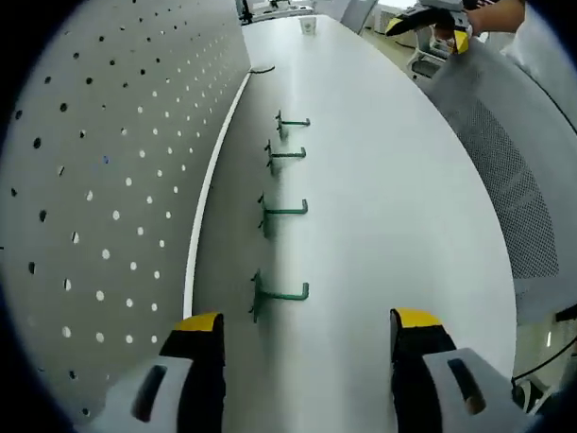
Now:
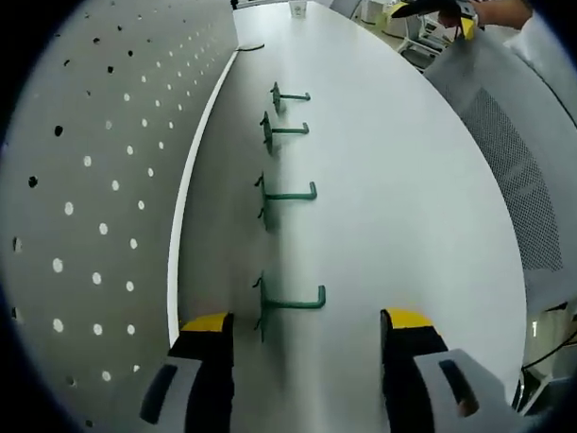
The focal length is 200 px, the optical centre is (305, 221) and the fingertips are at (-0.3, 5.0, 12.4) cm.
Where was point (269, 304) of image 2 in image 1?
[262, 295]
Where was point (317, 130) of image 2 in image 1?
[317, 151]
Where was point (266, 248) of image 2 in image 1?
[265, 252]
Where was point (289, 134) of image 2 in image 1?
[288, 158]
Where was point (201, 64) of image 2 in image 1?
[215, 92]
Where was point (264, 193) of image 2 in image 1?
[265, 208]
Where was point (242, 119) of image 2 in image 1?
[251, 143]
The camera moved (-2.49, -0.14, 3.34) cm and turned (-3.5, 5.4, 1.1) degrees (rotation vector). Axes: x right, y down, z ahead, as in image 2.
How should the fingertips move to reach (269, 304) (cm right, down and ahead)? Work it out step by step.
In image 1: (262, 295)
Lens distortion: small
With the camera's turn undone = (262, 295) rotated by (3.5, -5.4, -1.1) degrees = (244, 284)
Parallax in x = 244 - 269 = -25 px
Pixels from centre = 244 - 305 = -61 px
Depth = (focal length * move right - pixels from centre * move ahead) / parallax = (200 * (-2.49) - (-61) * 3.34) / (-25) = (-498 - (-203.74)) / (-25) = -294.26 / (-25) = 11.8 cm
Right of the camera ≈ -2.3 cm
Down from the camera ≈ 5.3 cm
Offset = (right, down, depth) - fingertips = (-2.3, 5.3, 11.8) - (-0.3, 5.0, 12.4) = (-2.0, 0.3, -0.6) cm
Between the fingers? maybe
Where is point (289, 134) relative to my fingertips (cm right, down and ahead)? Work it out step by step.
In image 1: (288, 158)
Lens distortion: small
With the camera's turn undone = (288, 158) rotated by (3.5, -5.4, -1.1) degrees = (267, 144)
Parallax in x = 267 - 289 = -22 px
Pixels from centre = 267 - 305 = -38 px
Depth = (focal length * move right - pixels from centre * move ahead) / parallax = (200 * (-2.49) - (-38) * 3.34) / (-22) = (-498 - (-126.92)) / (-22) = -371.08 / (-22) = 16.9 cm
Right of the camera ≈ -1.4 cm
Down from the camera ≈ -7.8 cm
Offset = (right, down, depth) - fingertips = (-1.4, -7.8, 16.9) - (-0.3, 5.0, 12.4) = (-1.1, -12.8, 4.5) cm
Between the fingers? no
